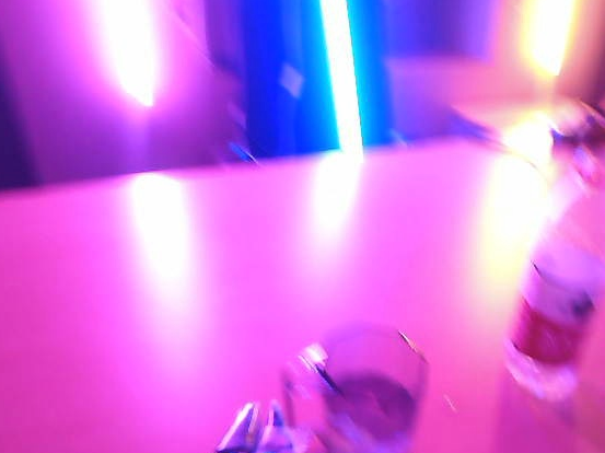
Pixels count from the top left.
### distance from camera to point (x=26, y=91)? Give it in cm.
Around 155.9 centimeters.

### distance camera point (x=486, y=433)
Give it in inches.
Around 17.2 inches.

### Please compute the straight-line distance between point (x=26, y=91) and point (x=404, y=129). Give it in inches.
Around 53.7 inches.

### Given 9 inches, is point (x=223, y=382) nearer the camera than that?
No.

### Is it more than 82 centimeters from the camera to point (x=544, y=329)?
No.

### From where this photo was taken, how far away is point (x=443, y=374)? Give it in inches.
Around 19.5 inches.

